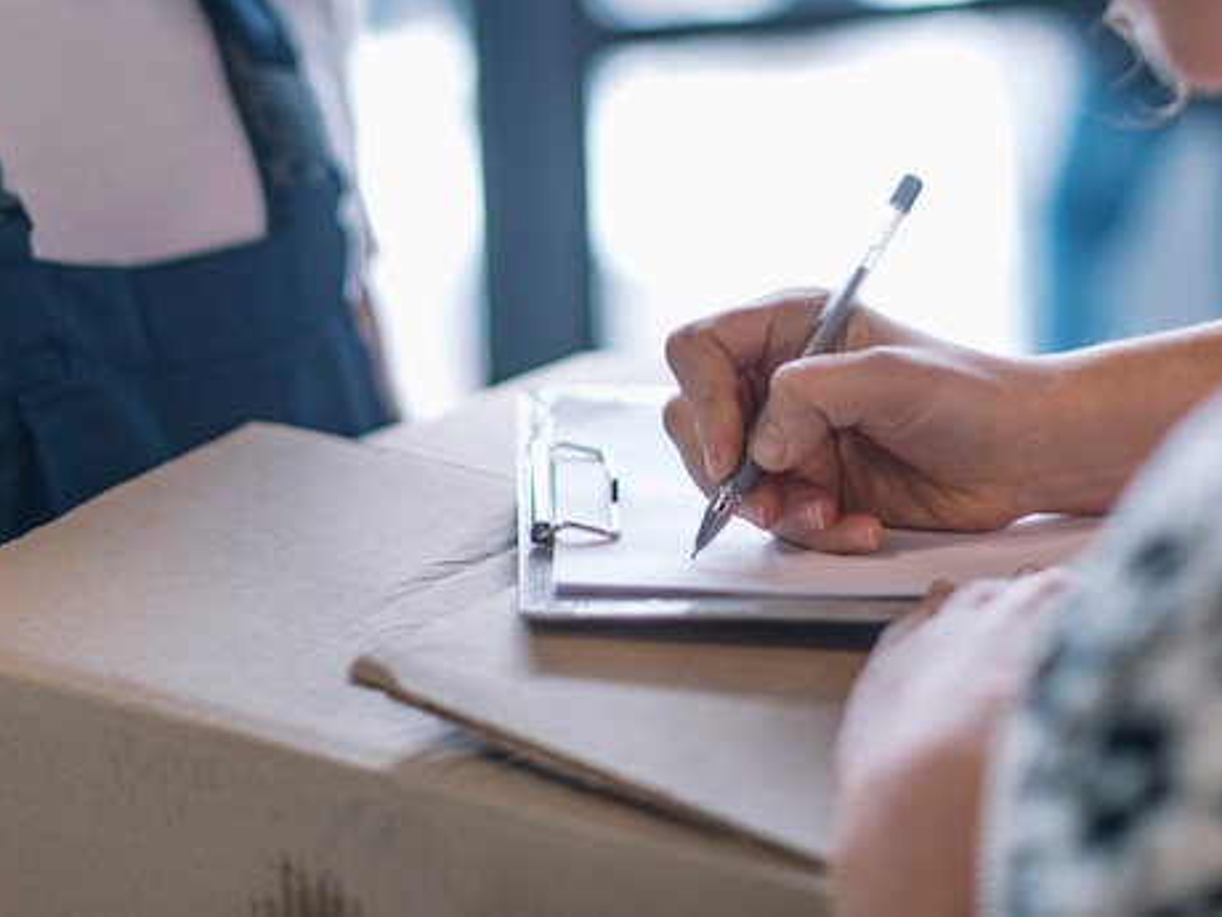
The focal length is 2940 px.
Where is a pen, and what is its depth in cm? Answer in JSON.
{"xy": [808, 346], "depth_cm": 105.7}
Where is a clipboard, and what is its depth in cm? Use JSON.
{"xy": [638, 524], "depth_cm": 99.2}
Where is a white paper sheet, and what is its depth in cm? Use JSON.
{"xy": [742, 543], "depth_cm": 98.5}
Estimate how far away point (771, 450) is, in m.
0.999
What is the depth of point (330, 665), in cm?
89.3
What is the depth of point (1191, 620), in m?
0.684
